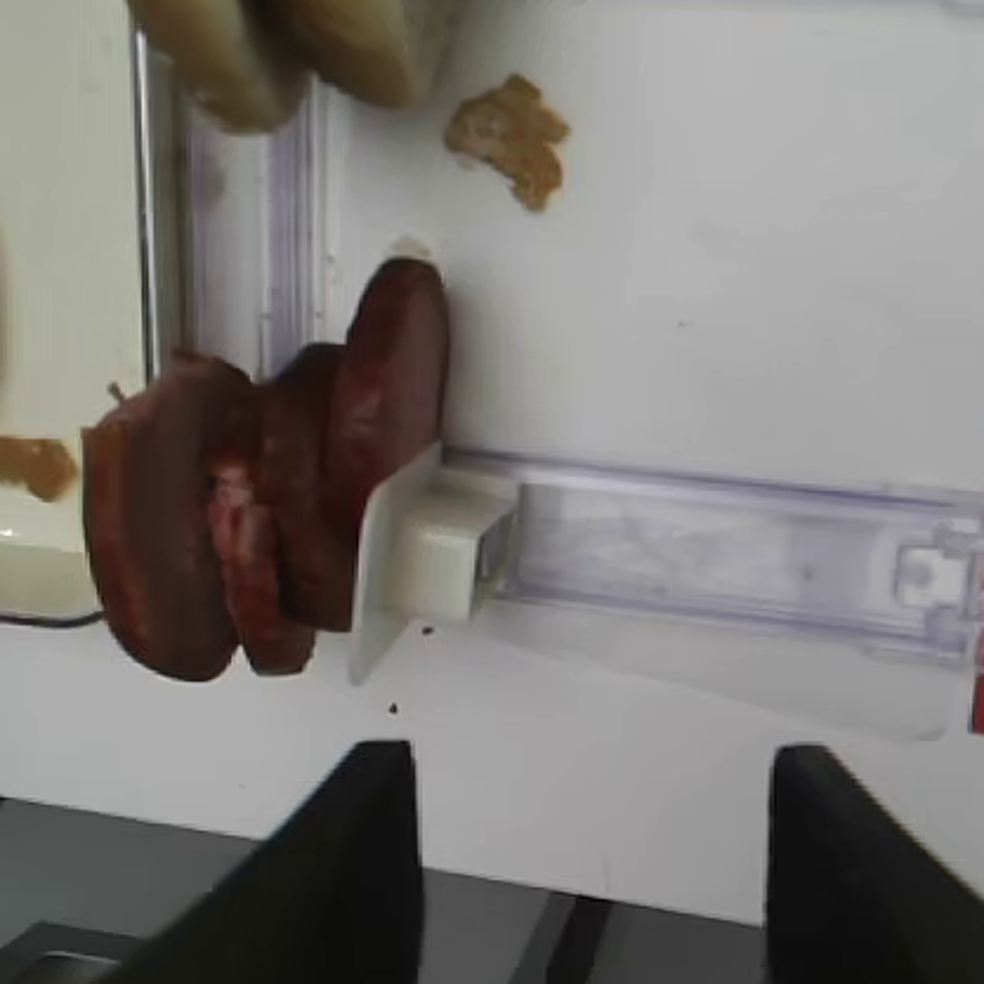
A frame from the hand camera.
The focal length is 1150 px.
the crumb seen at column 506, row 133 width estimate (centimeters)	2.4
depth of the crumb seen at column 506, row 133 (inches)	9.5
